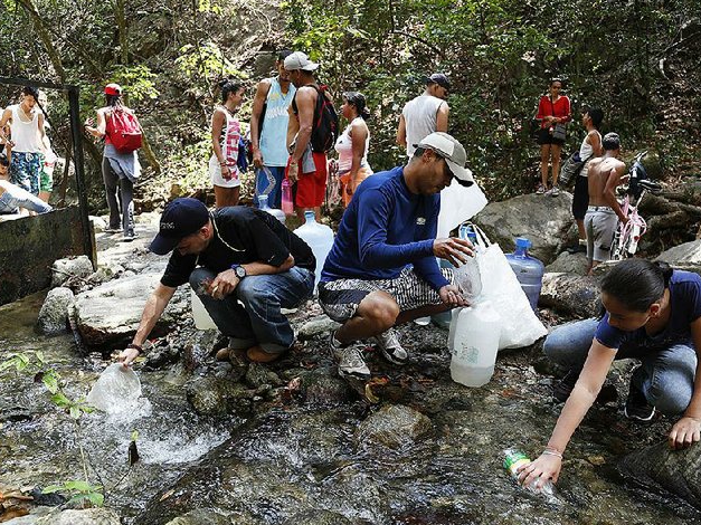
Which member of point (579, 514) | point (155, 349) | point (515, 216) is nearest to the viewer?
point (579, 514)

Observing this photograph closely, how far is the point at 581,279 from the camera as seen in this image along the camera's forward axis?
5291mm

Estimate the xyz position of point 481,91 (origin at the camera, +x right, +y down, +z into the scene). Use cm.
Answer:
(215, -282, 998)

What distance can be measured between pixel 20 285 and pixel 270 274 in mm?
3042

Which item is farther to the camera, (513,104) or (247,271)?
(513,104)

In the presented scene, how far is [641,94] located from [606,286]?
9.61 meters

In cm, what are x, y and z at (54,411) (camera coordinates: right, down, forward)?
(-170, 86, 359)

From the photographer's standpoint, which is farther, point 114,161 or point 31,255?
point 114,161

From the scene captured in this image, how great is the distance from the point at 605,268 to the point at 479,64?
5.87m

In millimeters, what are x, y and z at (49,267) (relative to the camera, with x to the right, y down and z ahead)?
(-2801, 49, 5840)

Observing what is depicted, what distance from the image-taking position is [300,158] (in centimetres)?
570

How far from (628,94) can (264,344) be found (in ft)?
30.3

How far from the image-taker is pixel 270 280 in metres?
3.65

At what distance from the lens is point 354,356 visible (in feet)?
12.1

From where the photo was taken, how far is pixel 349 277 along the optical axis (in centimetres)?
368

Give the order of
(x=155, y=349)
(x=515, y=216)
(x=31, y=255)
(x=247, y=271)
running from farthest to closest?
(x=515, y=216), (x=31, y=255), (x=155, y=349), (x=247, y=271)

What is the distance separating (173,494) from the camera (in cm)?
274

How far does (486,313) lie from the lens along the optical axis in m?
3.64

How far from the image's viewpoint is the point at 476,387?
12.3ft

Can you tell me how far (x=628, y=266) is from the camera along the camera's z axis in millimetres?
2480

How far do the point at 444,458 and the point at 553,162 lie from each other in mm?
6851

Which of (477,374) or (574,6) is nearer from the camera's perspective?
(477,374)

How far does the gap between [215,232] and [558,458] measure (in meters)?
2.22
